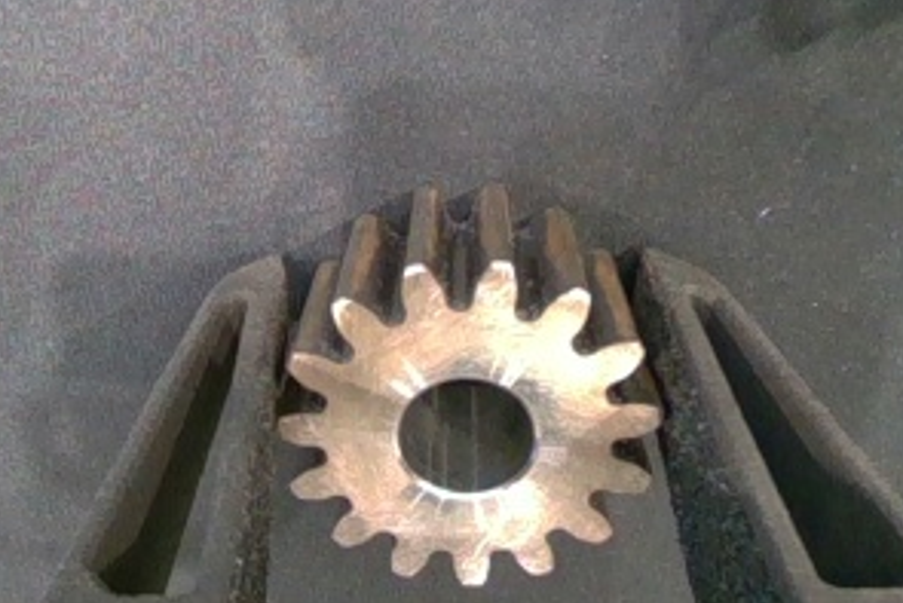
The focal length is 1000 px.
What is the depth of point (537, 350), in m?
0.100
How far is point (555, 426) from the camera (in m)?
0.103
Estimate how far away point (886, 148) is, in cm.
11.4
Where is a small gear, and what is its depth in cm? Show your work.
Pixel: (436, 329)
Edge pixels: (288, 360), (658, 410)
Span in the image = √((658 - 288)² + (410 - 360)²) = 373 px
Physical span ≈ 3.8 cm
Depth = focal length × physical span / span in the image = 1000 × 3.8 / 373 = 10.2 cm
